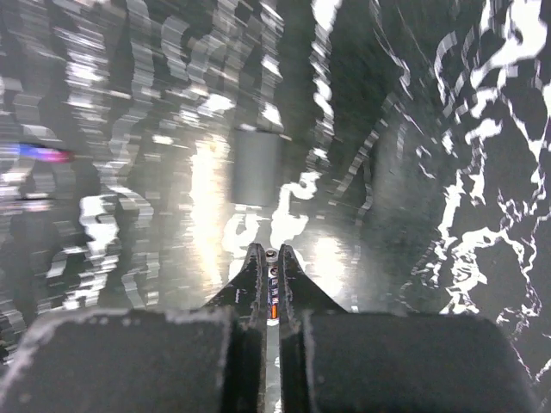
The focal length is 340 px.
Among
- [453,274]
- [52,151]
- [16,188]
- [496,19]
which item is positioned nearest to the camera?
[496,19]

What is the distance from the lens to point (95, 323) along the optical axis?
0.112ft

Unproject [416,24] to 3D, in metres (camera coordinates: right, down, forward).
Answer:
(0.090, -0.122, 0.220)

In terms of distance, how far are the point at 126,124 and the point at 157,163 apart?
40 millimetres

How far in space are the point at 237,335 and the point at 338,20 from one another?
0.239 meters

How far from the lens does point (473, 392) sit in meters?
0.030

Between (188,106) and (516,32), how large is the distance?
22.7cm

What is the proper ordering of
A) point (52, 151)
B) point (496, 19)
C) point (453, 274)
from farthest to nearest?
point (52, 151) > point (453, 274) > point (496, 19)

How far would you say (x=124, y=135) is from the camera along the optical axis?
27.3cm

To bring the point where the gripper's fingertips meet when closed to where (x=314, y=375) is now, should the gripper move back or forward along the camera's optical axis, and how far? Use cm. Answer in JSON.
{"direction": "back", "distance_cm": 11.7}

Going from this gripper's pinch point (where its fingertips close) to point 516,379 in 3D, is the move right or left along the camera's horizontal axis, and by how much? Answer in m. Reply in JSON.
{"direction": "right", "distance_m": 0.024}

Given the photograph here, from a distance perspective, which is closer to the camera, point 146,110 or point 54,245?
point 146,110

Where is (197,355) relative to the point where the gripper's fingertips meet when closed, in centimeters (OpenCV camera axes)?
(-0.6, -0.5, -11.7)

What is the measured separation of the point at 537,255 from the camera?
0.790 ft

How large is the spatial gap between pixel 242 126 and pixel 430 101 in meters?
0.134

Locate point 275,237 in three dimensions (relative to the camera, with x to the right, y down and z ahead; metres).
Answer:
(-0.003, 0.022, 0.272)

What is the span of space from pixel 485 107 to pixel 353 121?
0.288ft

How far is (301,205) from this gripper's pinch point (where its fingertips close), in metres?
0.117

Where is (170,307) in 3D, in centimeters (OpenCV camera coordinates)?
(-9.8, 8.9, 30.6)

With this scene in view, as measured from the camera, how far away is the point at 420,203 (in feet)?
0.808

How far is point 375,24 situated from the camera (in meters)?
0.223

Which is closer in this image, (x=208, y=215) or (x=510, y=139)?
(x=510, y=139)

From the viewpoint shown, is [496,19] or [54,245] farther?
[54,245]

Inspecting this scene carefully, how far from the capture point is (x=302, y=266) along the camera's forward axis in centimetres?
27.4

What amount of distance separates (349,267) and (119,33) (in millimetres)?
253

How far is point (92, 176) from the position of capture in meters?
0.287

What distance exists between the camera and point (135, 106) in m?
0.265
